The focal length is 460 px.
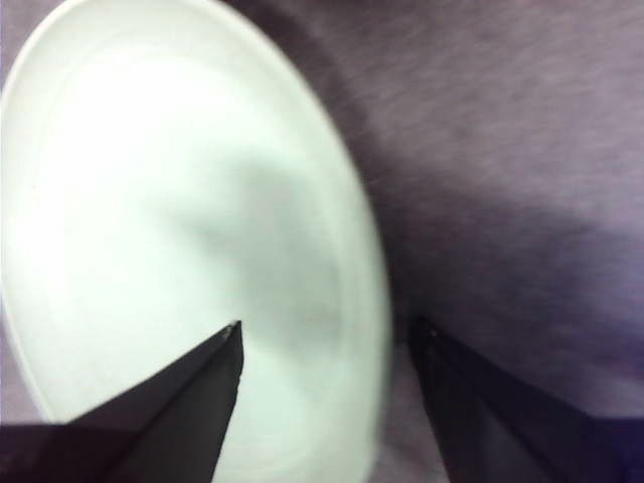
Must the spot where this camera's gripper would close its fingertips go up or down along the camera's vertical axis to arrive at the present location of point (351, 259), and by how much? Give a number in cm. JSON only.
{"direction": "up", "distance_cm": 2.2}

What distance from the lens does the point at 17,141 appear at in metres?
0.190

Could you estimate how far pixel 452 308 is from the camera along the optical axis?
0.404ft

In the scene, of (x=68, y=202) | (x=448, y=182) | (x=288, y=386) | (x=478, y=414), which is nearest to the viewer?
(x=478, y=414)

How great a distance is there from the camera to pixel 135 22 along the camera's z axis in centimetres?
14.3

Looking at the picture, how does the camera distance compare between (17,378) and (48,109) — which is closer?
(48,109)

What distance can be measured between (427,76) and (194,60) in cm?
7.2

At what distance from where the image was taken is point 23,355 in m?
0.216

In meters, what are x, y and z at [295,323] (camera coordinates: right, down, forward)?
(-0.011, 0.027, 0.149)

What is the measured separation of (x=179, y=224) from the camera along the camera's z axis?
0.172 meters

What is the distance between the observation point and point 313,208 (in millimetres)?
131

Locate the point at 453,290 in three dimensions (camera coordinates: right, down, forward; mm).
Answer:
(33, 13, 122)

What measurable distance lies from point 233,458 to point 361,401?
0.248 feet

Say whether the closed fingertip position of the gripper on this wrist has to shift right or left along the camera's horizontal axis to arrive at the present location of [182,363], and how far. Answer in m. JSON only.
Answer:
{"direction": "left", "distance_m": 0.033}

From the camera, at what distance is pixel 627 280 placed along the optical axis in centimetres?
10.1

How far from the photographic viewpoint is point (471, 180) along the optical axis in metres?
0.114

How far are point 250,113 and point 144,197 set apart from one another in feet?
0.227

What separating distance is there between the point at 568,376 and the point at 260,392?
10.1cm

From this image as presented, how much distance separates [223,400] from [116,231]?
112 millimetres

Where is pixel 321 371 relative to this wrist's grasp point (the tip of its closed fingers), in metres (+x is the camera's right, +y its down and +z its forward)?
(-0.002, 0.015, 0.014)

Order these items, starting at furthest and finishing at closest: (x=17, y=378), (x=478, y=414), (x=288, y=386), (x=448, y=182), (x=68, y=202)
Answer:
(x=17, y=378), (x=68, y=202), (x=288, y=386), (x=448, y=182), (x=478, y=414)

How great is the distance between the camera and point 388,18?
116 millimetres

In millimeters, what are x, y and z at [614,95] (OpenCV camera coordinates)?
(59, -30, 95)

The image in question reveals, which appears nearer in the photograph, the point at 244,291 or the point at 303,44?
the point at 303,44

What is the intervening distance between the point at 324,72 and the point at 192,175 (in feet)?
0.203

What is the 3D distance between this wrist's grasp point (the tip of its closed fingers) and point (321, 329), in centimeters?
1.1

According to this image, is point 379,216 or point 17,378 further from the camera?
point 17,378
